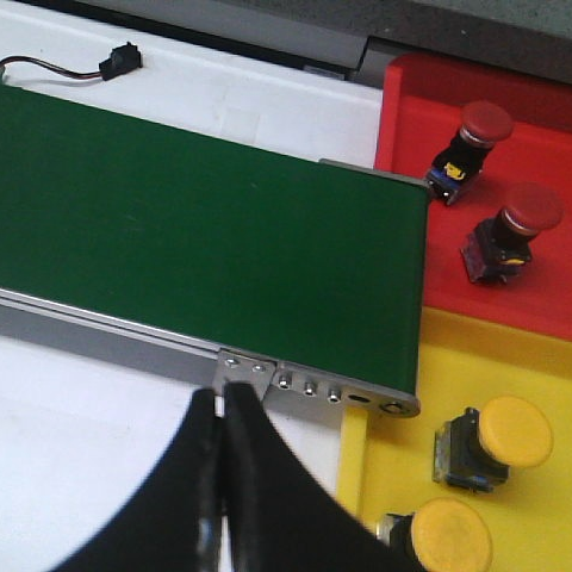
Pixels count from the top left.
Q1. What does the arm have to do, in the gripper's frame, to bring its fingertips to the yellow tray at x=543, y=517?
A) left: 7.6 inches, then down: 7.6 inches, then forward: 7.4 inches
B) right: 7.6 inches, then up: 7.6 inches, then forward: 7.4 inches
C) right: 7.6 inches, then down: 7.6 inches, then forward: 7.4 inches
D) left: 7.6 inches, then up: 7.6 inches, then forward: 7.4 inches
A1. C

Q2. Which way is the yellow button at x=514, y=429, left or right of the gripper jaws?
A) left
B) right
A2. B

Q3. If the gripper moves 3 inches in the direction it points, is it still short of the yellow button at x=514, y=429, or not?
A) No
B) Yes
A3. B

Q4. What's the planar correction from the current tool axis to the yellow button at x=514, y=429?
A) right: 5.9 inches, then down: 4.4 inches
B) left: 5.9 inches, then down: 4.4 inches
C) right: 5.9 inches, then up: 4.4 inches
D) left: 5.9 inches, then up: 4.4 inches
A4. A

